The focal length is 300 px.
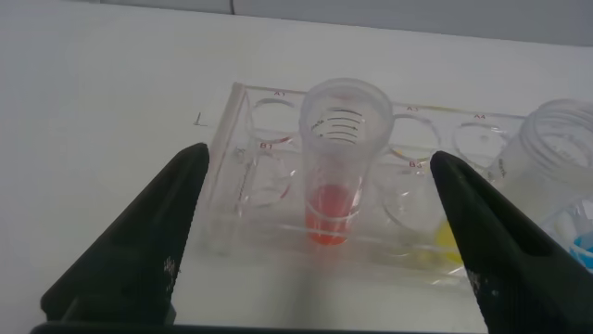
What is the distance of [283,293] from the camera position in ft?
0.586

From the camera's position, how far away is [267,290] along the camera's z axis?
0.588ft

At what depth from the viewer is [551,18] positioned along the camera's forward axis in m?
0.281

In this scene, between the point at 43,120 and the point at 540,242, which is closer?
the point at 540,242

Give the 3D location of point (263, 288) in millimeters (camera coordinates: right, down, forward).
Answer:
(-19, 71, 180)

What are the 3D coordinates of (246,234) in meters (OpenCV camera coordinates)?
(-0.032, 0.042, 0.197)

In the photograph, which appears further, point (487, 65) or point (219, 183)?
point (487, 65)

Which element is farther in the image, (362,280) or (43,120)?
(43,120)

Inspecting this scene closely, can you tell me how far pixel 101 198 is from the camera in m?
0.213

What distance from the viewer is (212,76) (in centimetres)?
27.4

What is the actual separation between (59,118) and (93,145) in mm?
48

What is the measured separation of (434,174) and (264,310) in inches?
4.81

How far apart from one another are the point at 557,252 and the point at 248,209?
0.163 metres

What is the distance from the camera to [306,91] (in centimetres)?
26.4

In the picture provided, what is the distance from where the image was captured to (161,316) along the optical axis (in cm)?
7.7

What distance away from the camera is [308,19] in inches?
12.36

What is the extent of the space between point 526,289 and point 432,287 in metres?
0.123
